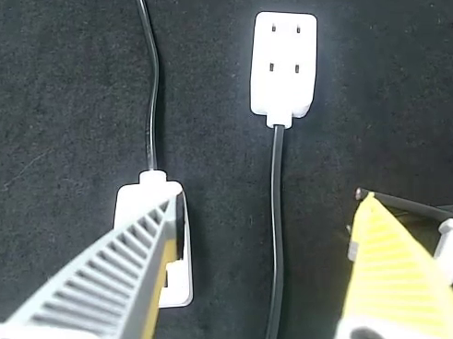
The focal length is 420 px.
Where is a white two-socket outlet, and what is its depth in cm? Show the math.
Pixel: (284, 36)
Opposite edges: (281, 123), (286, 13)
Span in pixels = sqrt((286 - 281)^2 + (123 - 13)^2) = 110 px
Actual span ≈ 5.3 cm
Depth = focal length * actual span / span in pixels = 420 * 5.3 / 110 = 20.2 cm
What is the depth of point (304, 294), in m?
0.17
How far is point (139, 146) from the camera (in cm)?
19.8
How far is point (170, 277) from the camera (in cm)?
15.9
